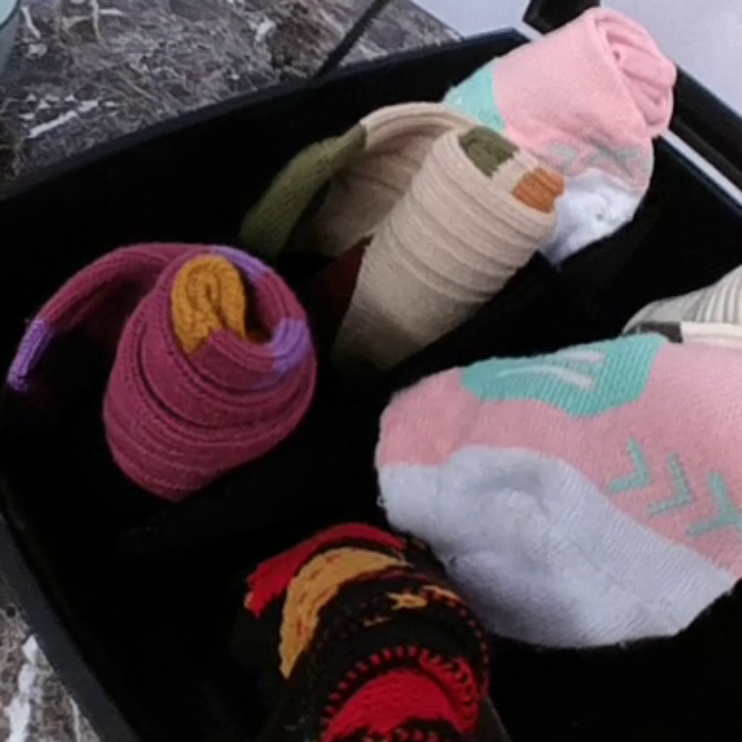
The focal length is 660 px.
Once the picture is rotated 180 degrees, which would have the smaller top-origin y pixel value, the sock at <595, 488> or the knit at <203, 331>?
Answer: the sock
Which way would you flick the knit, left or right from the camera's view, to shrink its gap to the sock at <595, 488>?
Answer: right
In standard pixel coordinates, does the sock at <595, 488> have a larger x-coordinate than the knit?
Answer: yes
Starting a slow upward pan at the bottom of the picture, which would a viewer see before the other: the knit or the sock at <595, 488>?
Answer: the sock
